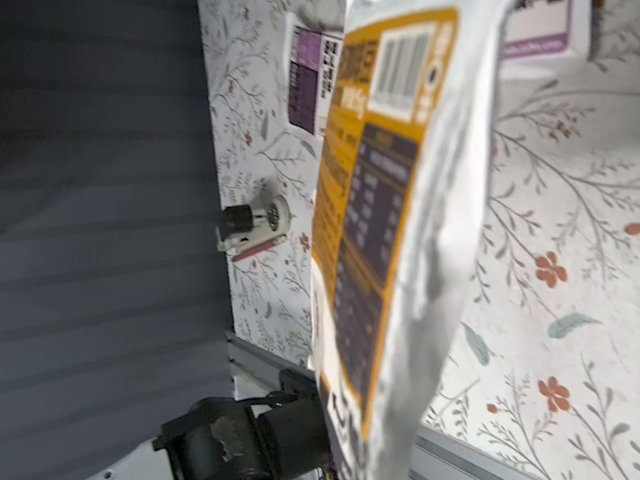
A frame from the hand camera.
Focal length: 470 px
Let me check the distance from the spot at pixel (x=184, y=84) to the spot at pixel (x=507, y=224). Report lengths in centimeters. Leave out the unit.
57.4
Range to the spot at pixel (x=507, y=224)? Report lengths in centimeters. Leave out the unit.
25.8
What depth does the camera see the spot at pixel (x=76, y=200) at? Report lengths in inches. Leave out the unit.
25.7
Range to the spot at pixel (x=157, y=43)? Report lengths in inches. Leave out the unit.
27.4
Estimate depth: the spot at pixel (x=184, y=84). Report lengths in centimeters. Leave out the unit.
71.1
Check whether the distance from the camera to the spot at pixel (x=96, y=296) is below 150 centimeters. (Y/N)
Y
